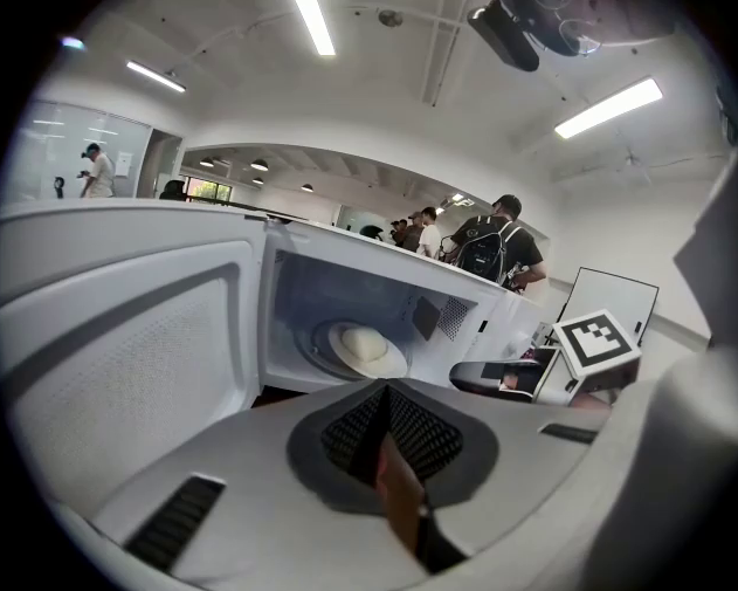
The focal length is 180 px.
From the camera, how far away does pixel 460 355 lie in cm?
25.8

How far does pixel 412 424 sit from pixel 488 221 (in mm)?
1028

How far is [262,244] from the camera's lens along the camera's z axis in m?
0.144

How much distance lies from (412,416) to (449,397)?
2.0cm

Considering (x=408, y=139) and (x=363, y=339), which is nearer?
(x=363, y=339)

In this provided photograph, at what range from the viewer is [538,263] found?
72.4cm

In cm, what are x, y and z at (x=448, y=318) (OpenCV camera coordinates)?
(13.6, 4.0, 28.5)

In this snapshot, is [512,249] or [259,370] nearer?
[259,370]

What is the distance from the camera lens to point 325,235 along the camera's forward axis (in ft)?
0.524

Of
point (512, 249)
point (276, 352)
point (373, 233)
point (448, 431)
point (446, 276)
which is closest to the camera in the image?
point (448, 431)

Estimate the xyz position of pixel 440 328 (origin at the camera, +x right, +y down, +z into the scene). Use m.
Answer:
(0.128, 0.060, 0.301)

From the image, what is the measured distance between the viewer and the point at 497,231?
732 millimetres

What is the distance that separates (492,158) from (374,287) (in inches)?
110.19

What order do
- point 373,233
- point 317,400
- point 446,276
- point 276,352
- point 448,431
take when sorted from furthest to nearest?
point 373,233, point 276,352, point 446,276, point 317,400, point 448,431

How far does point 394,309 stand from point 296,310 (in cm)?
24.7

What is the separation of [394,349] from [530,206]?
123.65 inches

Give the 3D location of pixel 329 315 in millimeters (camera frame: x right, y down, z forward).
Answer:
(-91, 46, 398)

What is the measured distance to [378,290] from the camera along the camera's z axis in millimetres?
445

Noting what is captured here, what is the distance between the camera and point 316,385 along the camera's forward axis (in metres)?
0.252

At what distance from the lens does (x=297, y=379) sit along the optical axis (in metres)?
0.243

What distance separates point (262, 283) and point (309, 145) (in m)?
2.824

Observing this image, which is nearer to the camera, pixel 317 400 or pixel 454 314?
pixel 317 400

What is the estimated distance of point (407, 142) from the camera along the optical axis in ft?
5.944
